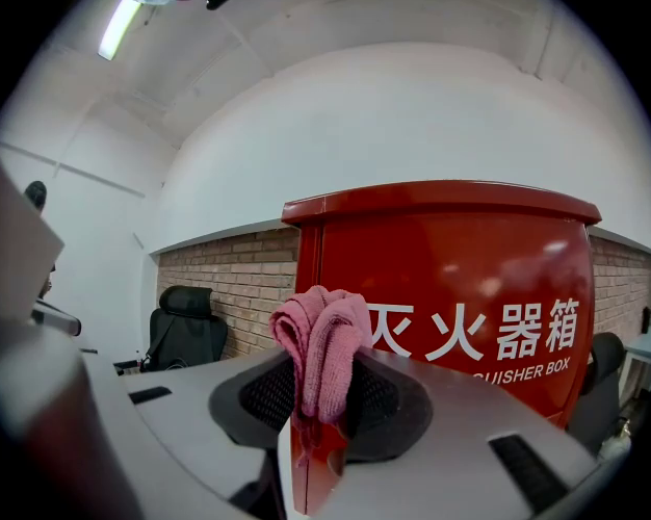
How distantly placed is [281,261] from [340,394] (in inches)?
26.22

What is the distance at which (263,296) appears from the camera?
27.58 inches

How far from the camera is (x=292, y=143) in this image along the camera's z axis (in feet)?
1.91

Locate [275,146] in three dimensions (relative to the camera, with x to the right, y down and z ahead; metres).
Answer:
(-0.226, -0.519, 0.615)

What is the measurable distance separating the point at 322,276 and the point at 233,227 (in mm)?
672

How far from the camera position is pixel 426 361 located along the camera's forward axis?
9.3 centimetres

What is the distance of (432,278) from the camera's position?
10.3 cm

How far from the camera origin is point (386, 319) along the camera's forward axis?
0.11 m

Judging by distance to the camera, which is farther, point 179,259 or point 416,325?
point 179,259

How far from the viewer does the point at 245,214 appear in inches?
24.23

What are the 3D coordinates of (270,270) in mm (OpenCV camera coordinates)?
(-255, 50, 710)

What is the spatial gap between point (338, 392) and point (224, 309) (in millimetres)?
954

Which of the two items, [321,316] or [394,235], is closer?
[321,316]

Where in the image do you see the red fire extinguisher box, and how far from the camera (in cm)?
(462, 337), 8.6 cm

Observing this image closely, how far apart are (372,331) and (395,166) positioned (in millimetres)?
506

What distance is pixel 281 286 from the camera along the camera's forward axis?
0.68m

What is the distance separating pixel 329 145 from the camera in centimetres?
52.1

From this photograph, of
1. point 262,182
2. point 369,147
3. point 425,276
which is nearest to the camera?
point 425,276
